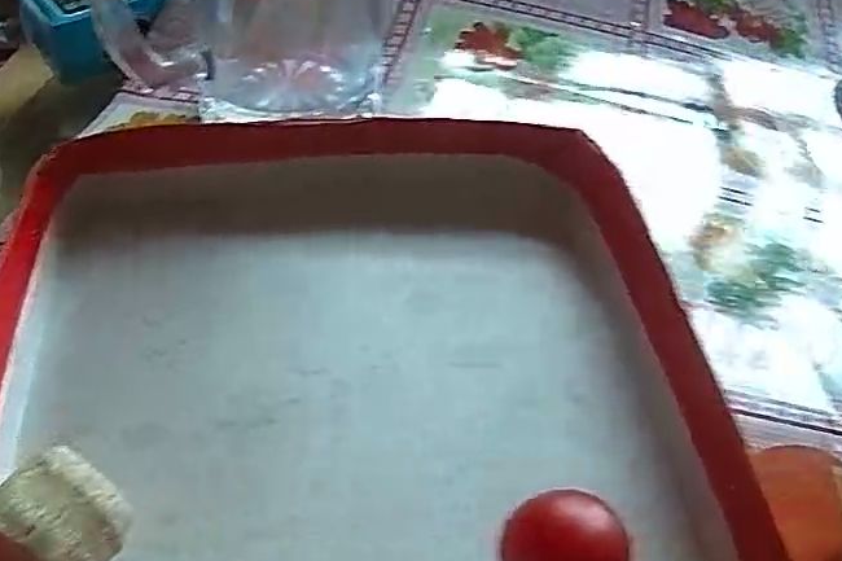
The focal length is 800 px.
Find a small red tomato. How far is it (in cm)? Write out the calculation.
Location: (564, 551)
Endpoints: (500, 540), (629, 559)
Span in pixels = √((629 − 500)² + (559 − 540)²) = 130 px
Physical span ≈ 3.2 cm
Distance = focal length × physical span ÷ span in pixels = 800 × 3.2 ÷ 130 = 19.7 cm
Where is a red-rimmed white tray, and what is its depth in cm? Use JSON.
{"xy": [327, 346], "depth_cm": 24.7}
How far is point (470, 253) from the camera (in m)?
0.282
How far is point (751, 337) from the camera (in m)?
0.275
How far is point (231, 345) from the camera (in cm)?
24.3
